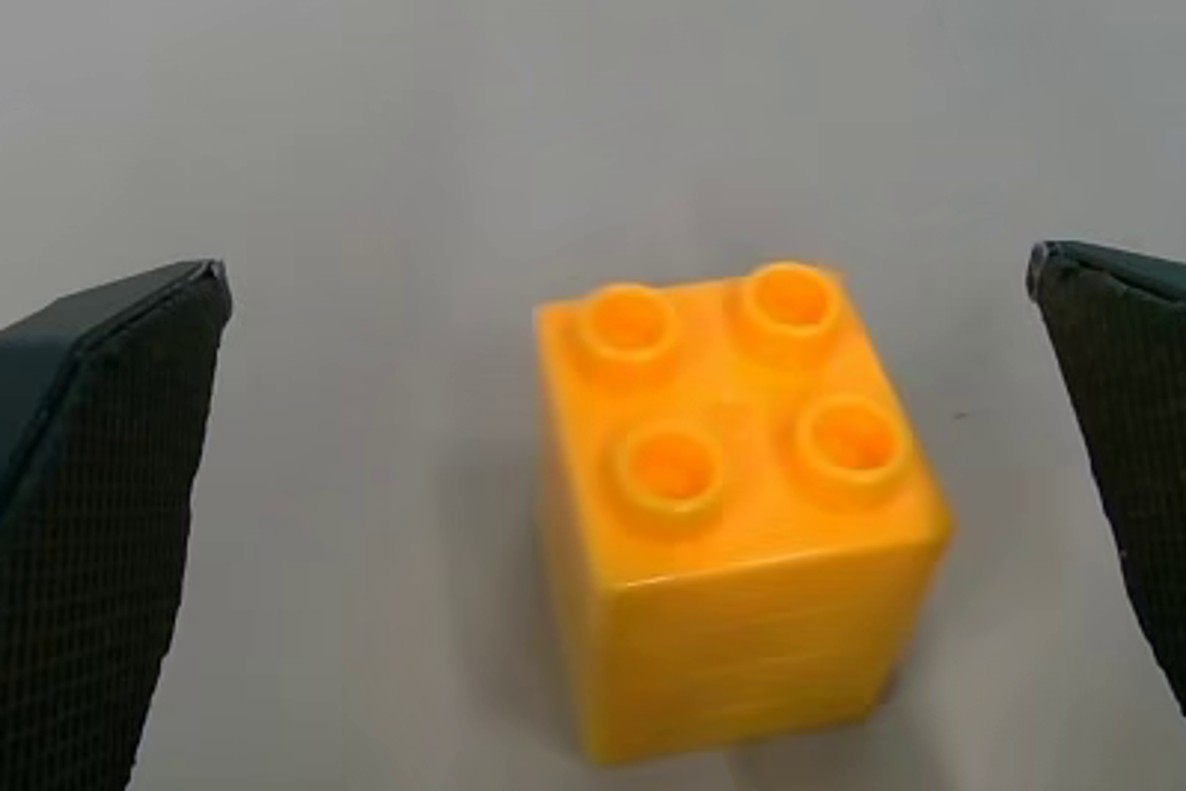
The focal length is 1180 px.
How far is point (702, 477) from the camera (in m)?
0.107
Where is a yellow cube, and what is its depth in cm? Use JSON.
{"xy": [738, 512], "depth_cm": 10.5}
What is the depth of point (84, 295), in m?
0.087
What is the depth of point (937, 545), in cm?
10.4
